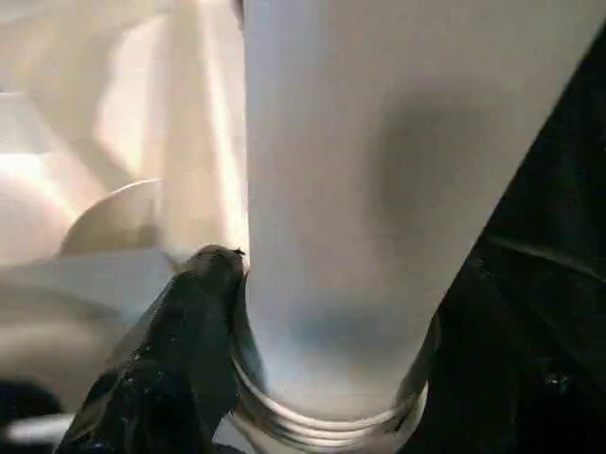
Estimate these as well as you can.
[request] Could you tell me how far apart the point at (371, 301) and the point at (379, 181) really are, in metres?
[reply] Looks like 0.021 meters.
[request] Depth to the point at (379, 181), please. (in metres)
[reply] It's roughly 0.049 meters from the lens.
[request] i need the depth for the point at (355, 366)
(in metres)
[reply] 0.069 meters.
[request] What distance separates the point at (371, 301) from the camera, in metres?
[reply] Its depth is about 0.061 meters.
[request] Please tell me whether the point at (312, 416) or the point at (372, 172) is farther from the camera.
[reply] Farther: the point at (312, 416)
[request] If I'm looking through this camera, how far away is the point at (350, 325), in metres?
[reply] I'd estimate 0.064 meters.
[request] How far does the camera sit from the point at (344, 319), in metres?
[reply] 0.063 meters from the camera.
